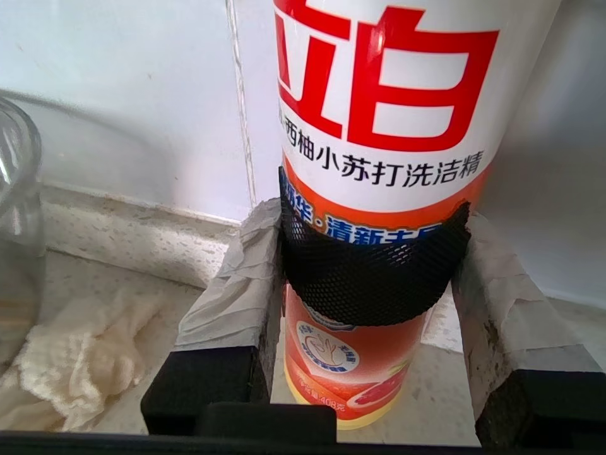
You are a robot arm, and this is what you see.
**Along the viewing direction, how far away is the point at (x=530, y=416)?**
Around 0.072 m.

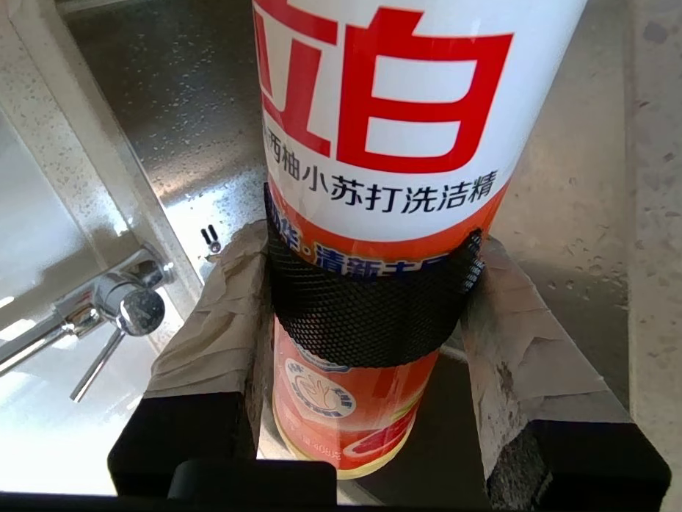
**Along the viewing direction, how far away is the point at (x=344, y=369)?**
Around 0.117 m.

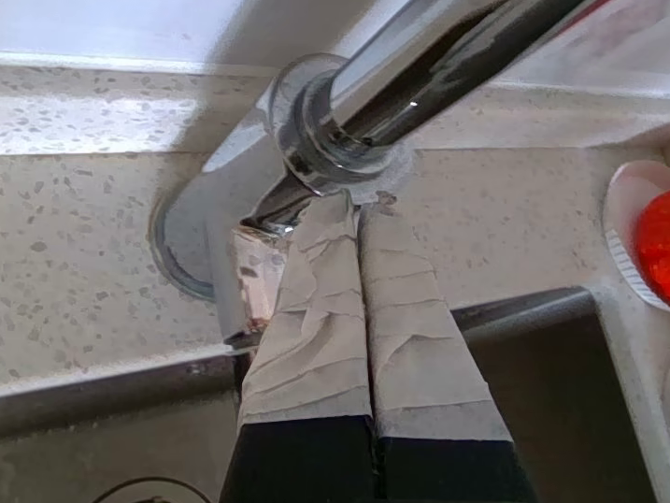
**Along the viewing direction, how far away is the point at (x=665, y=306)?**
Around 0.382 m.

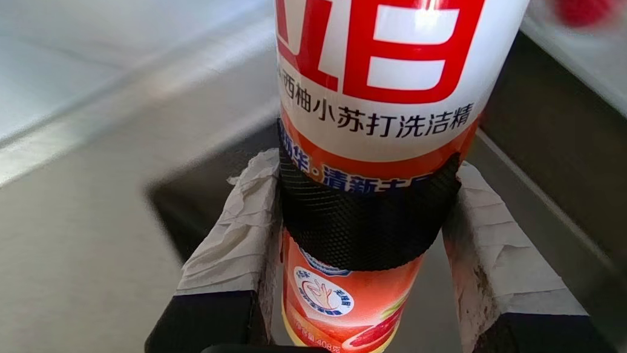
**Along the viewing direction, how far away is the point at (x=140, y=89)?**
Around 0.453 m.

